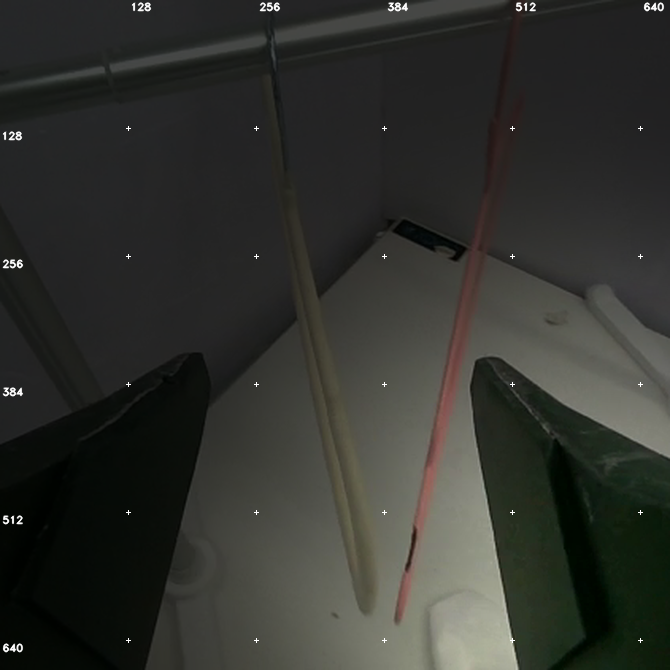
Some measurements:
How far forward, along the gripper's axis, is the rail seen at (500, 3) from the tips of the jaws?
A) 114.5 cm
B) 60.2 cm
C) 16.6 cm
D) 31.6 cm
C) 16.6 cm
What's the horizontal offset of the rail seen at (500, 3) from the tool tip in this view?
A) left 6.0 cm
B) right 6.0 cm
B) right 6.0 cm
